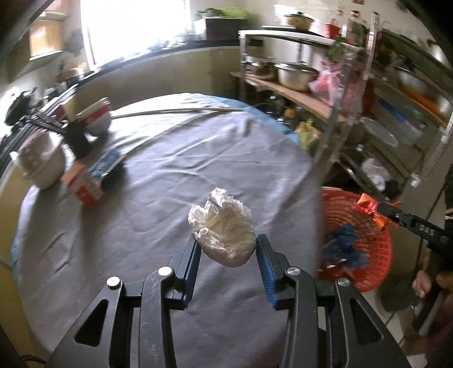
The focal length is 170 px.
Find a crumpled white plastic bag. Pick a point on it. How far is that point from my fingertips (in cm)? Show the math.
Where the fingertips would meet: pixel (225, 239), depth ≈ 13.1 cm
Crumpled white plastic bag: pixel (223, 229), depth ≈ 10.8 cm
Ahead = object depth − fingertip depth = 10.8 − 13.1 = -2.3 cm
Right of the fingertips ≈ -0.1 cm
Down from the fingertips ≈ -1.3 cm
Distance = √(ahead² + right² + down²) = √((-2.3)² + (-0.1)² + (-1.3)²) = 2.6 cm
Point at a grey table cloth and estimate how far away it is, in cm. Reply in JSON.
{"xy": [170, 175], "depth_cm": 31.5}
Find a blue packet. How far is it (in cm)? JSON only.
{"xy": [106, 164], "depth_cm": 29.0}
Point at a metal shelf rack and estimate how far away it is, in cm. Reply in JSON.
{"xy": [353, 93], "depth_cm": 38.7}
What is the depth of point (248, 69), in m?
0.835
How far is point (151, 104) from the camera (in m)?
0.544
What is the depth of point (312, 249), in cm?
21.9
